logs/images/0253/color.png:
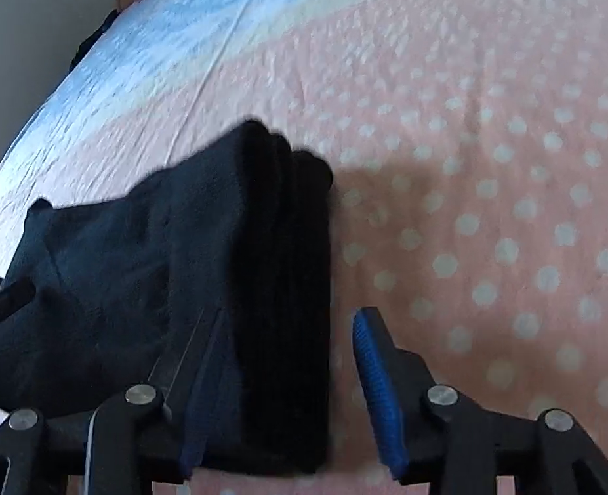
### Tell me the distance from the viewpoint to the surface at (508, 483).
10.2 cm

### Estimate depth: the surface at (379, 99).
22.4 cm

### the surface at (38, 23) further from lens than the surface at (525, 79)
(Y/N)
Y

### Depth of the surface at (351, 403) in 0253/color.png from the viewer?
14.2 cm

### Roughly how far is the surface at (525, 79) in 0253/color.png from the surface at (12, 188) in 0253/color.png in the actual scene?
76.4 cm

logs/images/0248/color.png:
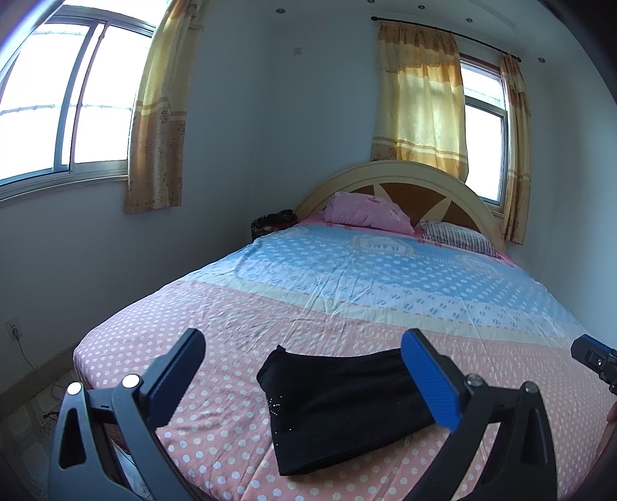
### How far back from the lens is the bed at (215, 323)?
43.8 cm

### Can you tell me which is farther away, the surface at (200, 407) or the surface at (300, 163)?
The surface at (300, 163)

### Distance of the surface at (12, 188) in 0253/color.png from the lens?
58.5 cm

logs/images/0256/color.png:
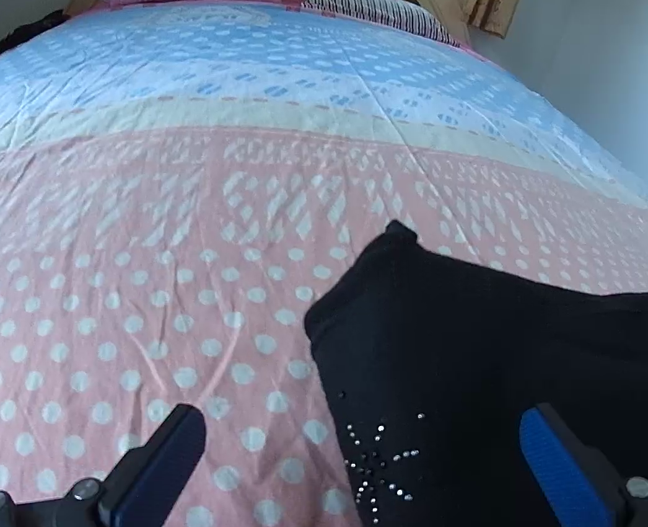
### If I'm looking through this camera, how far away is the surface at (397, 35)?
102.2 cm

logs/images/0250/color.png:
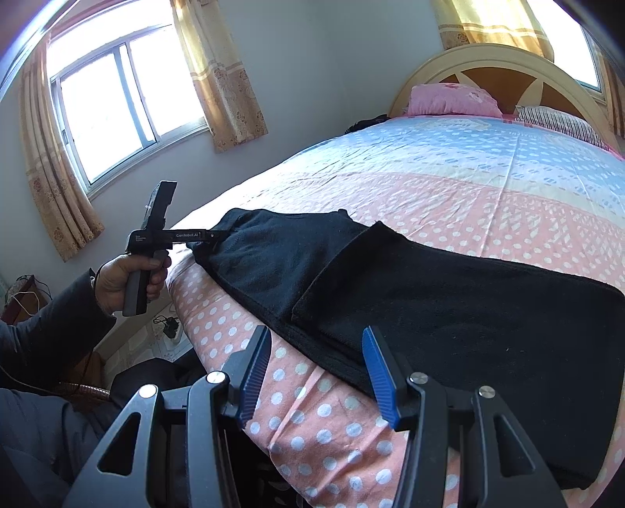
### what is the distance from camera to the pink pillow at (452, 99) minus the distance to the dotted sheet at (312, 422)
78.2 cm

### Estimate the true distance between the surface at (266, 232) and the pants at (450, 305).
25.8 cm

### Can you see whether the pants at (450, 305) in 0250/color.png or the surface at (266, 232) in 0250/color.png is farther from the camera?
The surface at (266, 232) in 0250/color.png

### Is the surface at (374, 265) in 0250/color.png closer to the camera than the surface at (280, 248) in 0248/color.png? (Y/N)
Y

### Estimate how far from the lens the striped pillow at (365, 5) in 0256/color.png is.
117.8 cm

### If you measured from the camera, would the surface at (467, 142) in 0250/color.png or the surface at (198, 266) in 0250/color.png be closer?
The surface at (198, 266) in 0250/color.png

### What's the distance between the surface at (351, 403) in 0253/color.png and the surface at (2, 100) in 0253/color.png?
206.3 cm

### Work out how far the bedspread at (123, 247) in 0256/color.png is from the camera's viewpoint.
19.2 cm

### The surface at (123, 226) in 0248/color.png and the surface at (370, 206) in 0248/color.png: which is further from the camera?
The surface at (370, 206) in 0248/color.png

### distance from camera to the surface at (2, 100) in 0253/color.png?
141.8 cm

